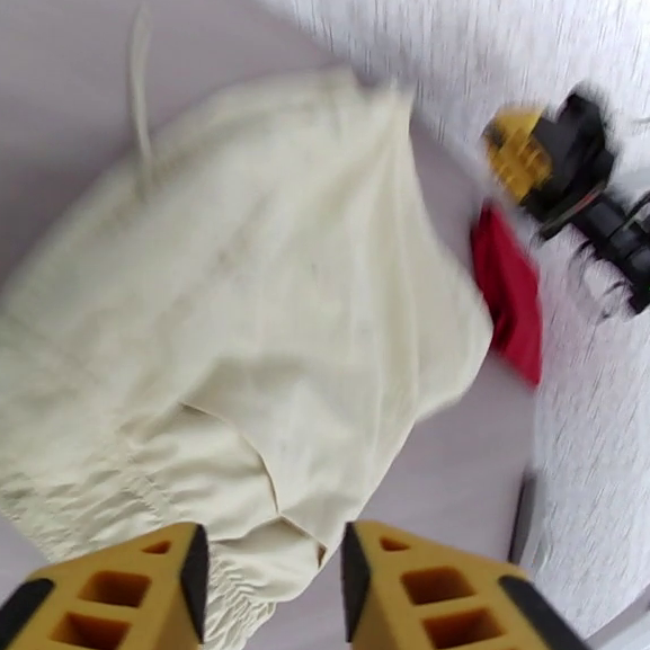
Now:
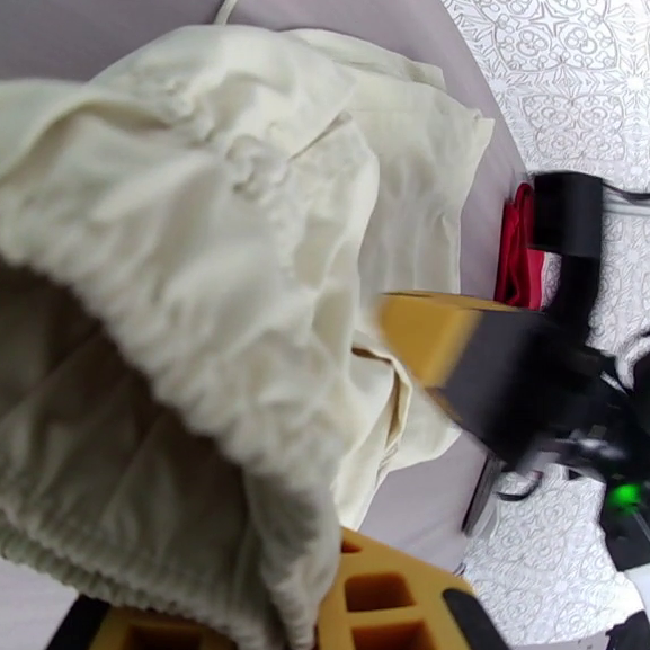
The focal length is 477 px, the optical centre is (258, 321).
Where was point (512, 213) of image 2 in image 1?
[480, 233]
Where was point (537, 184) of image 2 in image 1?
moved
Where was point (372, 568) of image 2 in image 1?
on the gripper
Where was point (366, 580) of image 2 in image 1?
on the gripper
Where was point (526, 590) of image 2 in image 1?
[596, 602]
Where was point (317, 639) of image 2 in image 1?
on the gripper
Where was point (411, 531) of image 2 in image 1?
hidden
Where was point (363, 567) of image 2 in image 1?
on the gripper
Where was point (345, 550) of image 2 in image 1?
on the gripper
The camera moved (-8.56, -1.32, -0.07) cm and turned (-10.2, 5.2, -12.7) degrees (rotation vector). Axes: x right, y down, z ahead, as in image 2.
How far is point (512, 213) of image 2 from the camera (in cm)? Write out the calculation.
Same point in image 1: (480, 233)
Lens distortion: too large to triangulate
Depth: about 59.3 cm
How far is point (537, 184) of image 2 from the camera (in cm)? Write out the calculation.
Same point in image 1: it moved, so can't triangulate
Depth: about 19.8 cm
